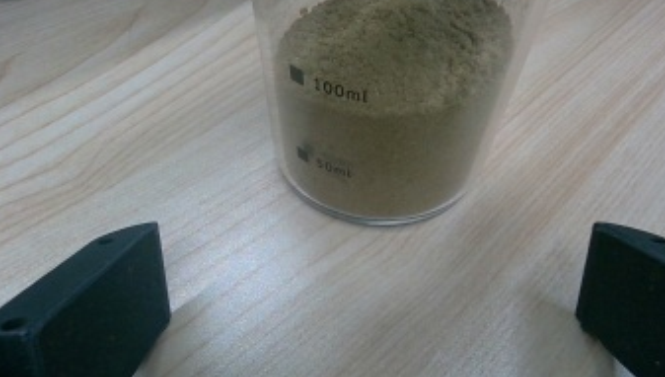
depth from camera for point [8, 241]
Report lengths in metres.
0.084 metres
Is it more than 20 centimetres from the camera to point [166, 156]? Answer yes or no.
no
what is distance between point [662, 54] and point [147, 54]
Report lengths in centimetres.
15.3 centimetres
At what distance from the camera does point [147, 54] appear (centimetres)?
12.6 centimetres
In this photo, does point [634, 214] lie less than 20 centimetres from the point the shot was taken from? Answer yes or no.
yes
